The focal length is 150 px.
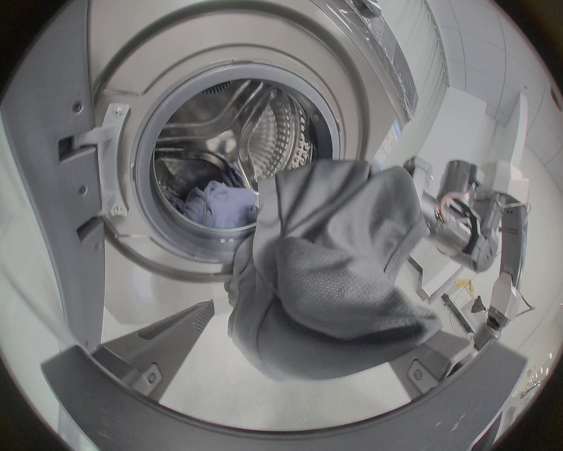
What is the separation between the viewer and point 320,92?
15.7 cm

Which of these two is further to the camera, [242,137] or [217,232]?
[242,137]

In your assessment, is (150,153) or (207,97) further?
(207,97)

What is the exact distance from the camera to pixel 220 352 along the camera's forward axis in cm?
35.3

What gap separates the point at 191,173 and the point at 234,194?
0.161 metres

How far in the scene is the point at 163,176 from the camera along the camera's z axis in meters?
0.383

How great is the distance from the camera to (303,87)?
0.144 metres

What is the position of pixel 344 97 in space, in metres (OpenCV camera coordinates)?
(0.098, -0.195, 0.179)

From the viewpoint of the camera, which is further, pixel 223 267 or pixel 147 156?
pixel 223 267

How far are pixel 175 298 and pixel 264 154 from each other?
1.648 ft

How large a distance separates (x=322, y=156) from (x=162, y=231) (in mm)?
298

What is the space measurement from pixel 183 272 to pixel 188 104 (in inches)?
16.03

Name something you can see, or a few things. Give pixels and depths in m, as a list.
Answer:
- drum (276, 136): 0.479 m

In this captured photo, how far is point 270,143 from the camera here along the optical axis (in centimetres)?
48.7

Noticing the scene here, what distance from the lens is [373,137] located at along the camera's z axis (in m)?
0.250

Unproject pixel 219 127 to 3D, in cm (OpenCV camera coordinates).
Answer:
(-17.0, -26.9, 35.6)

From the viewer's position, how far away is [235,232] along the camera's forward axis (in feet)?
1.084

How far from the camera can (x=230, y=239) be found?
12.46 inches
